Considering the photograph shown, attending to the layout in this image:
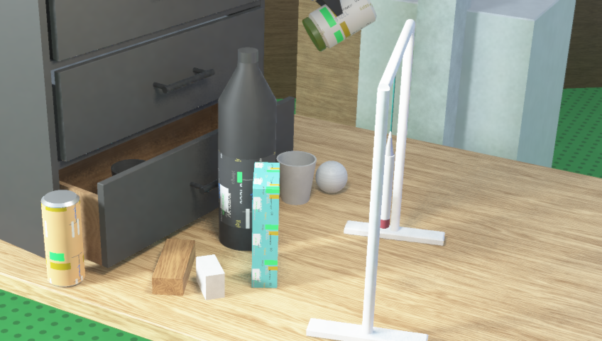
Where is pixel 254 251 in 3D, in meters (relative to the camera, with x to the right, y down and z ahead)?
(-0.066, 0.116, 1.388)

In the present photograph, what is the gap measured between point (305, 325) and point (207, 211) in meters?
0.344

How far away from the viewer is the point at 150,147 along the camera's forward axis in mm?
1721

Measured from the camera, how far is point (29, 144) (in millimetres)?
1404

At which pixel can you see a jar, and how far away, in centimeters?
[340,25], 188.9 centimeters

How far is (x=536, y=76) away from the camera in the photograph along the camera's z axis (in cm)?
280.3

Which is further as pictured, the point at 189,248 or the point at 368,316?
the point at 189,248

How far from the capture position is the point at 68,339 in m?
2.627

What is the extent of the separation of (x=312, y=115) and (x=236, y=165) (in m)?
2.104

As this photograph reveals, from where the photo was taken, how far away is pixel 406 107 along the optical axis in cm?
147.7

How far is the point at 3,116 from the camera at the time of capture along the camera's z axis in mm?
1417

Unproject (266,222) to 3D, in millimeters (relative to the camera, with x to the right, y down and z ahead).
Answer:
(-49, 74, 1369)

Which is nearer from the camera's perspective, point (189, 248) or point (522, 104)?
point (189, 248)

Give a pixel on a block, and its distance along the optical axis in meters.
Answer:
[174, 267], 1.402 meters

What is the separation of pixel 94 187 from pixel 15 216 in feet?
0.579

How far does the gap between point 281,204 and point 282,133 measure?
136mm

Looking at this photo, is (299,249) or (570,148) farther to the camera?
(570,148)

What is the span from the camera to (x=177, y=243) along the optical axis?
1.469 meters

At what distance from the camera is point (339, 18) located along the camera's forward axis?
1885mm
